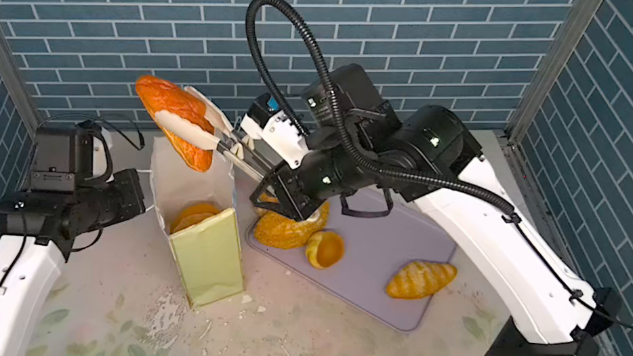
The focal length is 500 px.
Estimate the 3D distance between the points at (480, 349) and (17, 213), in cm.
79.7
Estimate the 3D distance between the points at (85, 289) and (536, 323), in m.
0.790
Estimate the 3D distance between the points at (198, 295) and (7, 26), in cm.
70.1
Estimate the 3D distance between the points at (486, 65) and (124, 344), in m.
0.974
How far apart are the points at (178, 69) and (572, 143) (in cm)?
87.6
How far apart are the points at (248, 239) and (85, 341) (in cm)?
36.3
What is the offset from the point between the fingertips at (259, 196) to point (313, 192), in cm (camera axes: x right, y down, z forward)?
6.2, -0.7, -9.5
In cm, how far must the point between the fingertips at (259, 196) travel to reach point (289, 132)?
12.4
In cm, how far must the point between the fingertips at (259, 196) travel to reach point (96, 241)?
22.4
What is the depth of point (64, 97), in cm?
121.5
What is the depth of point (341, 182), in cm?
54.6
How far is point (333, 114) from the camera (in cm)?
50.2
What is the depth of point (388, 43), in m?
1.092
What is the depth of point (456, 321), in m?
0.933
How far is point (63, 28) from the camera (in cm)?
105.8
